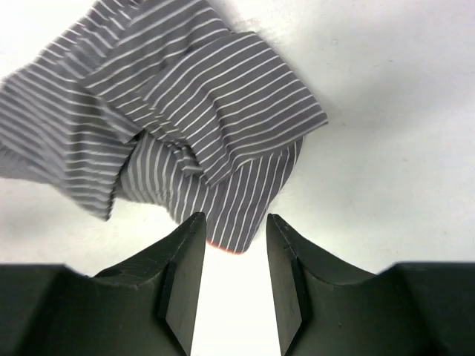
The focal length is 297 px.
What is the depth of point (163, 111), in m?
0.195
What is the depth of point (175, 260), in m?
0.086
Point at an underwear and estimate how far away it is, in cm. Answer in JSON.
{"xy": [200, 126], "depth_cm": 19.5}
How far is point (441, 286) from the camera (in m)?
0.034
